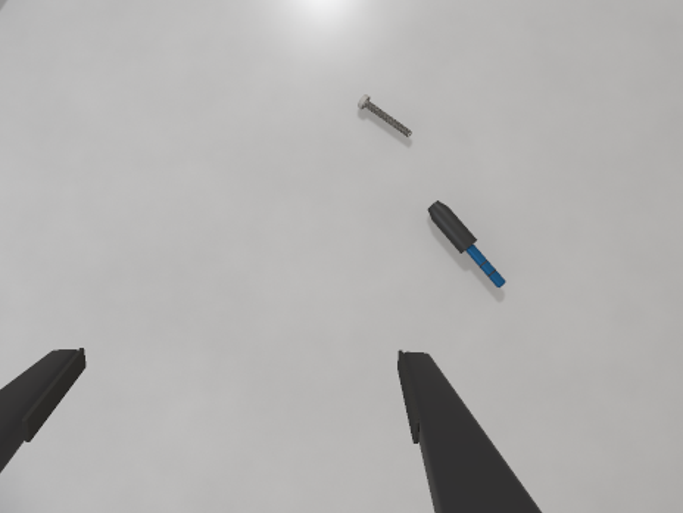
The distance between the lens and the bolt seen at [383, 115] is sixteen inches.
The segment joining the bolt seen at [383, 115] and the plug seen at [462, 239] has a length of four inches.
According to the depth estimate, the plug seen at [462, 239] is fifteen inches from the camera.
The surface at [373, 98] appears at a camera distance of sixteen inches.
